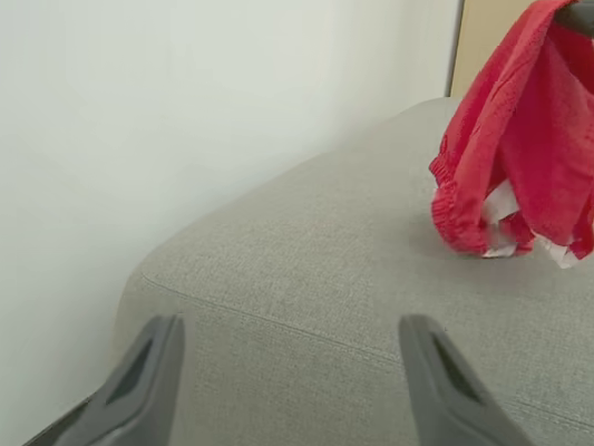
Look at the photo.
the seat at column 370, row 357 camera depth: 42.2 cm
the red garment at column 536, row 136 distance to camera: 44.0 cm
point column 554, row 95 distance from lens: 43.1 cm
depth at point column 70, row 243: 71.7 cm
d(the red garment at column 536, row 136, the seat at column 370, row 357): 22.2 cm
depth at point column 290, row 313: 46.2 cm
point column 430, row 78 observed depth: 180.7 cm
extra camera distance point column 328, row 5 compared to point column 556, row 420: 79.3 cm
